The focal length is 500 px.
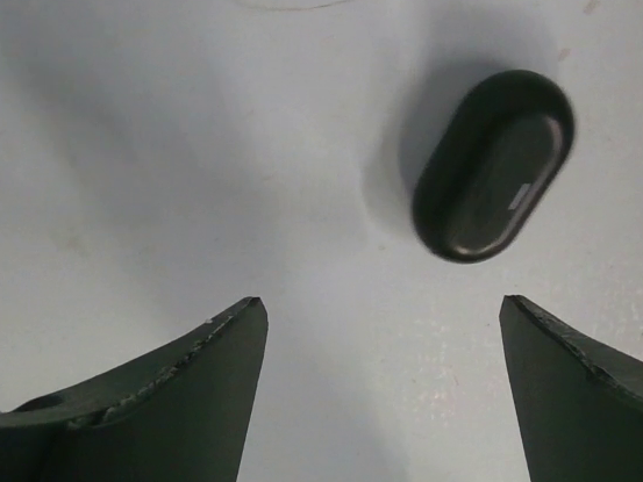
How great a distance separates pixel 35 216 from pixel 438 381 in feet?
0.567

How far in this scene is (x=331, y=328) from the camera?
0.209 metres

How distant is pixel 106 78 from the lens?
0.162 m

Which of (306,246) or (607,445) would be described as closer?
(607,445)

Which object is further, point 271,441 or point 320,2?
point 271,441

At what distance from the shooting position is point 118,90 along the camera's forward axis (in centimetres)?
16.4

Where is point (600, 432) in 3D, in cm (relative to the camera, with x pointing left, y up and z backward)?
(-4.4, -3.0, -7.3)

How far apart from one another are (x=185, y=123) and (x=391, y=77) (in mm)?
68

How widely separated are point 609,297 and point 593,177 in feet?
0.196

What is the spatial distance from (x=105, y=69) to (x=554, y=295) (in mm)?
183

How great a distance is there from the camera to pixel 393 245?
0.619ft

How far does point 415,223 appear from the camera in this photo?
16.9 centimetres

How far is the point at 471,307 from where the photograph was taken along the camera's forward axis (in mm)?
203

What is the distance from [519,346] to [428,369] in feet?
0.350

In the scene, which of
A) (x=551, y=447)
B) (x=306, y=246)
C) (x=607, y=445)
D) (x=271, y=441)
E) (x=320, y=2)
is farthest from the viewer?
(x=271, y=441)

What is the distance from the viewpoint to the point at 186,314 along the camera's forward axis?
0.207 m

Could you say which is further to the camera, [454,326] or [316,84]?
[454,326]

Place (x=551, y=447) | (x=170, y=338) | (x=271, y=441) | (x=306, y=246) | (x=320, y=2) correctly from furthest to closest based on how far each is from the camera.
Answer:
1. (x=271, y=441)
2. (x=170, y=338)
3. (x=306, y=246)
4. (x=320, y=2)
5. (x=551, y=447)

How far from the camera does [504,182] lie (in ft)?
0.493

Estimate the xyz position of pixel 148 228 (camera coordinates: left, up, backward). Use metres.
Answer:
(0.061, 0.005, -0.188)

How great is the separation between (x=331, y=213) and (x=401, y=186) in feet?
0.089

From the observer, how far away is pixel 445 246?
164mm

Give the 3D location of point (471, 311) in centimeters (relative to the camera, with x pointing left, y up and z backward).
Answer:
(-6.3, -3.0, -20.4)
